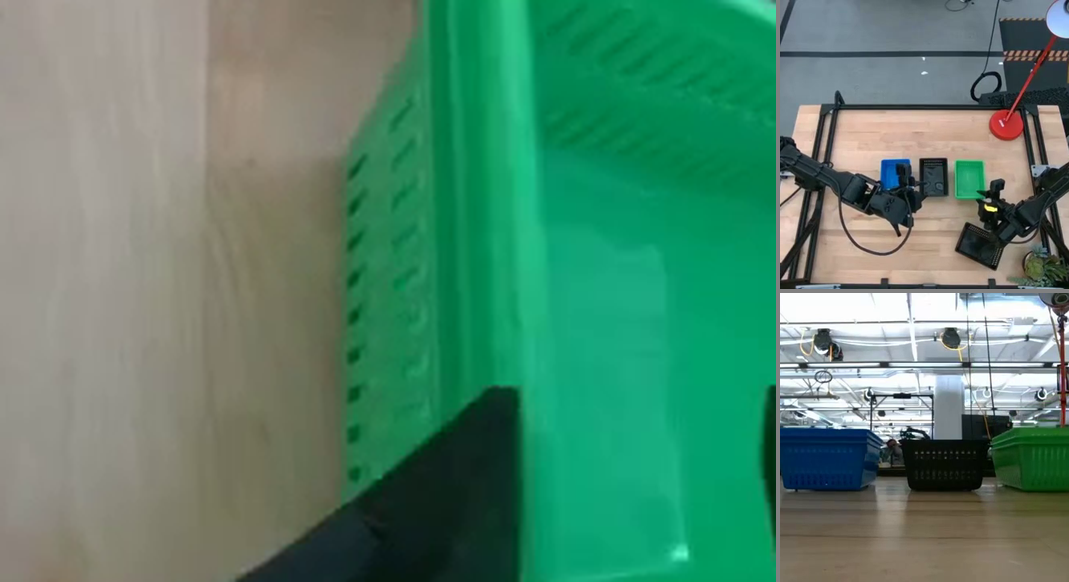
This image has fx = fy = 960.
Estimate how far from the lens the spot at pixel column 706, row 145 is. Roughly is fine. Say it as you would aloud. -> eight inches
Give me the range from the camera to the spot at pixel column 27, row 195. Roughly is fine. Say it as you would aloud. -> six inches
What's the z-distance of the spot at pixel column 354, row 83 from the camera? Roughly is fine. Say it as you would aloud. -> eight inches
